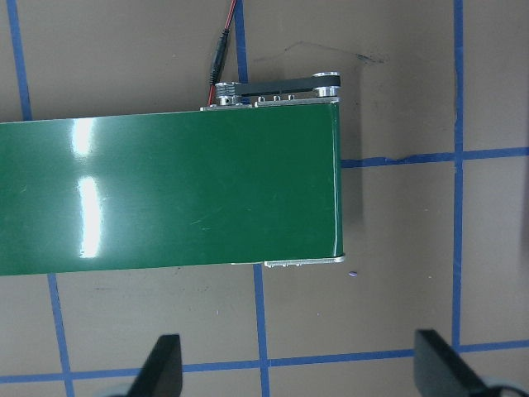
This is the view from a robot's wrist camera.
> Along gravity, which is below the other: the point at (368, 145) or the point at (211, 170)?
The point at (368, 145)
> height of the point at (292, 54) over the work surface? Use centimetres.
0.0 centimetres
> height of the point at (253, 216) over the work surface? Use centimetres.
7.0 centimetres
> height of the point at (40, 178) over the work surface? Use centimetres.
6.5 centimetres
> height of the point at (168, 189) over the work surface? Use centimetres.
6.7 centimetres
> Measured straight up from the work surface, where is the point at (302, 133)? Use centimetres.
6.9 centimetres
